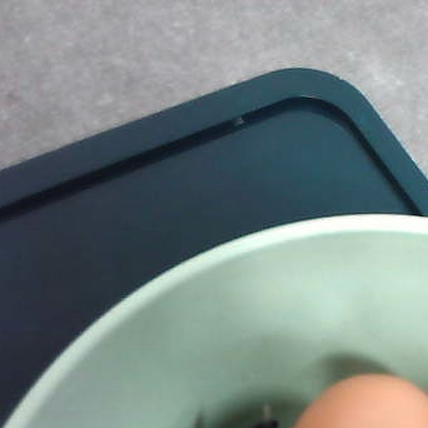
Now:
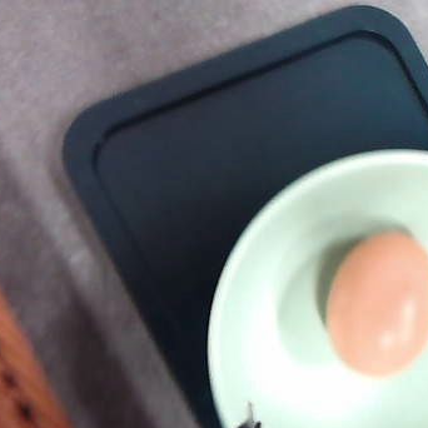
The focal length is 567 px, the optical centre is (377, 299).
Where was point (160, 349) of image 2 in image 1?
out of view
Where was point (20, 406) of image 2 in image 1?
out of view
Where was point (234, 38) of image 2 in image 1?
[122, 118]
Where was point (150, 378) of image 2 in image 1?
out of view
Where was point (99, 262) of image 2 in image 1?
out of view
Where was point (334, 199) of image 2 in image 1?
[258, 316]
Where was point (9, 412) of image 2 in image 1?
out of view
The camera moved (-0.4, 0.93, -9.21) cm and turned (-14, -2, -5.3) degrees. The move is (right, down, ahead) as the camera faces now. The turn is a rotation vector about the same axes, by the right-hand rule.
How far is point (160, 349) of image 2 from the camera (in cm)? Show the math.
Match in image 1: out of view, so can't triangulate
Depth by eye ≈ 22.9 cm
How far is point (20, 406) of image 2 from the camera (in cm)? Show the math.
Match in image 1: out of view, so can't triangulate
Depth by eye ≈ 16.5 cm
